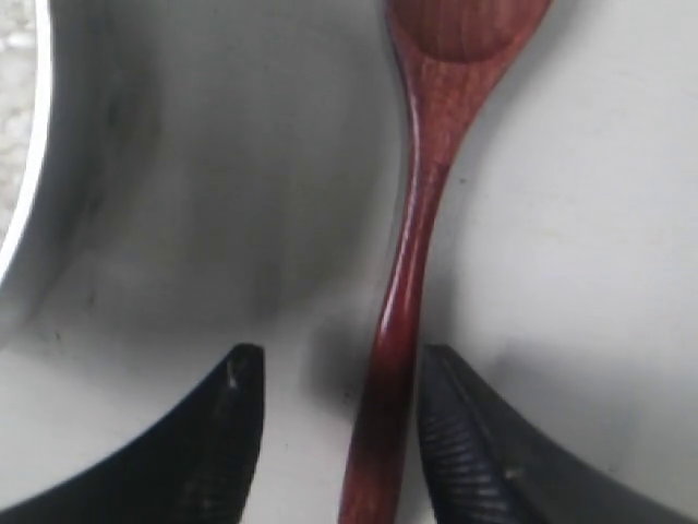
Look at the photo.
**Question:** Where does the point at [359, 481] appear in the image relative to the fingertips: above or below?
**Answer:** Below

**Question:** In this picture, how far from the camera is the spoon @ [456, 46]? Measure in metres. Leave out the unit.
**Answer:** 0.123

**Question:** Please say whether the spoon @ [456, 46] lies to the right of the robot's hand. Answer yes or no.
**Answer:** Yes

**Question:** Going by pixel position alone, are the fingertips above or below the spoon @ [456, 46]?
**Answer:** Below

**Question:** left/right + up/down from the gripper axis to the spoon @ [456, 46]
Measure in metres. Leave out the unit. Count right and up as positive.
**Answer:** [0.026, 0.070]

